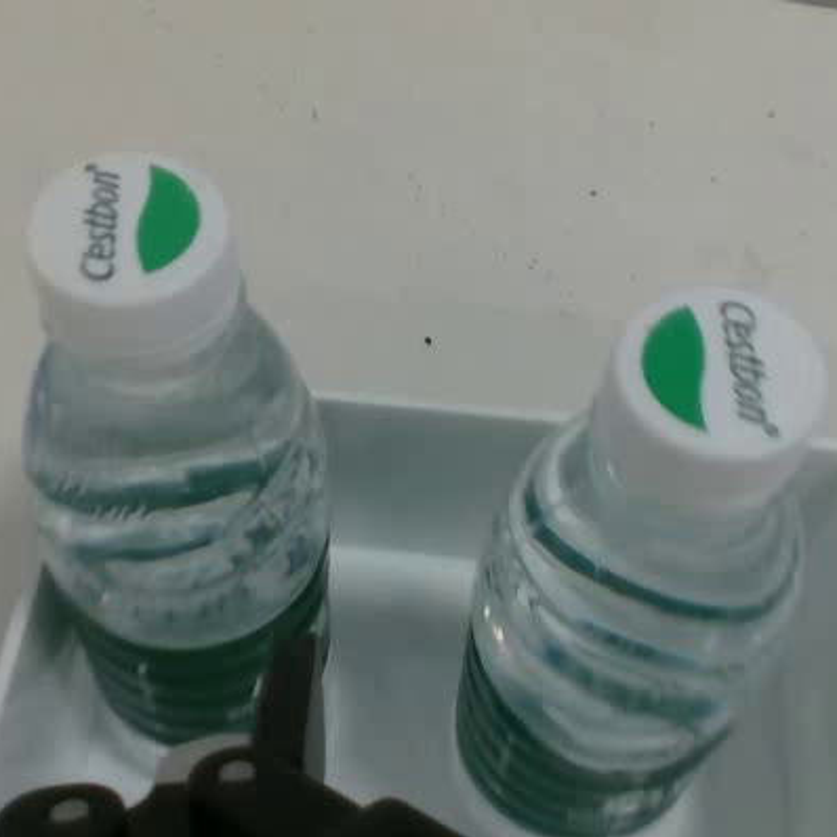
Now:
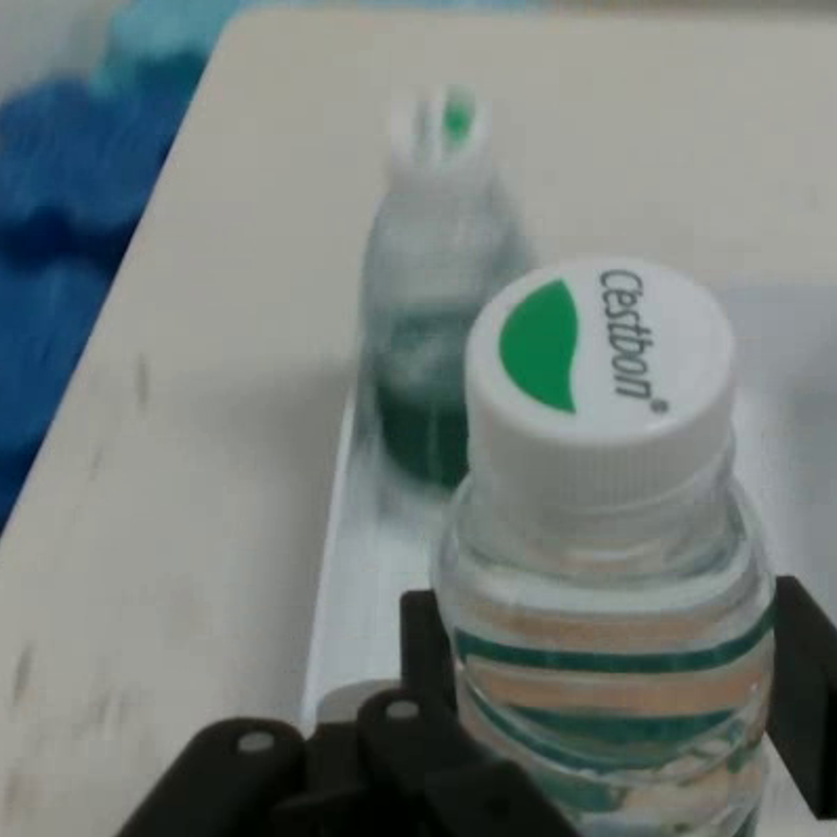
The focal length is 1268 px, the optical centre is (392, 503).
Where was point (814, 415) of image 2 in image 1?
hidden
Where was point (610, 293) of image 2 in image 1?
moved
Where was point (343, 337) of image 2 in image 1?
hidden
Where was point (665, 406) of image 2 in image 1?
moved
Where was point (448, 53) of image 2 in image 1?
out of view
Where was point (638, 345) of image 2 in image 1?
moved
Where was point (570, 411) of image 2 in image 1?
moved
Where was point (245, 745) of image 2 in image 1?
on the gripper
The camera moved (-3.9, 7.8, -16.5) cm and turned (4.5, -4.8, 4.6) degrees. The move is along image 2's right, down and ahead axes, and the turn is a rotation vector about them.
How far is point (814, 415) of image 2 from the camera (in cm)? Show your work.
Same point in image 1: hidden, so can't triangulate
Estimated depth ≈ 50.4 cm
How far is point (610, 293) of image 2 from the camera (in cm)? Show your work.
Same point in image 1: it moved, so can't triangulate
Estimated depth ≈ 15.6 cm
